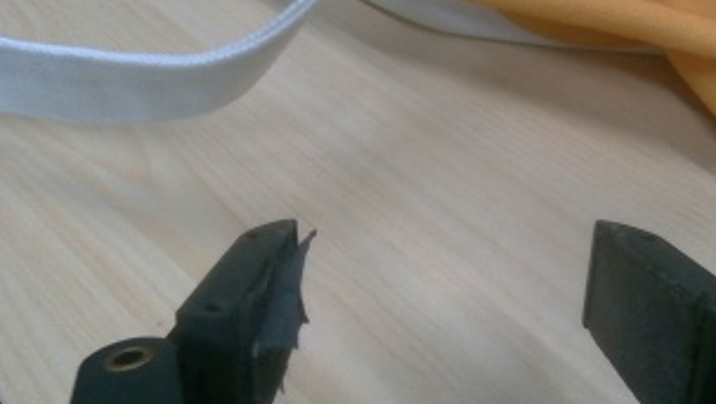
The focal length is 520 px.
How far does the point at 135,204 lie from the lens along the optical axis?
161mm

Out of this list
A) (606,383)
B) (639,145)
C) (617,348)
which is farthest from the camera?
(639,145)

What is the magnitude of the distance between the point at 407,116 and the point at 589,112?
59mm

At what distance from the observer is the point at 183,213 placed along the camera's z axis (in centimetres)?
15.8

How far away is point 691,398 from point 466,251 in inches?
3.10

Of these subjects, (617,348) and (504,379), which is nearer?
(617,348)

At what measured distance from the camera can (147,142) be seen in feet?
0.56

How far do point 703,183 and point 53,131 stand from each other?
0.21 metres

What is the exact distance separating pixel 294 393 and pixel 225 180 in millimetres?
69

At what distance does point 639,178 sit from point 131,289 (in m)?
0.15

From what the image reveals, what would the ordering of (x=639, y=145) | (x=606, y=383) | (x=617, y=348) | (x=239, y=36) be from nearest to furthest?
(x=617, y=348) < (x=606, y=383) < (x=639, y=145) < (x=239, y=36)

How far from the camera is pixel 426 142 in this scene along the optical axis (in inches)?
6.36

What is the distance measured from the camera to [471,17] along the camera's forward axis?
0.568 feet

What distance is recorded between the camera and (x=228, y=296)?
0.07m

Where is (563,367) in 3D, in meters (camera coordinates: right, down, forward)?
(0.052, 0.042, 0.124)

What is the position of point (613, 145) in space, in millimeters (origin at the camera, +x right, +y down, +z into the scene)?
(79, -18, 154)

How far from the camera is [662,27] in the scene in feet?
0.46

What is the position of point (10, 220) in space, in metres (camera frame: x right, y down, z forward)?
(-0.105, 0.006, 0.163)

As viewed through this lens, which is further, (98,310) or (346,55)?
(346,55)

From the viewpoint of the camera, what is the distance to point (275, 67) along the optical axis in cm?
18.3

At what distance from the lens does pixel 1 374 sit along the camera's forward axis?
0.457ft

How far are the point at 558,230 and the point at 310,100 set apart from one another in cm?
9.0

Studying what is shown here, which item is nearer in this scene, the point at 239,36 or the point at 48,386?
the point at 48,386
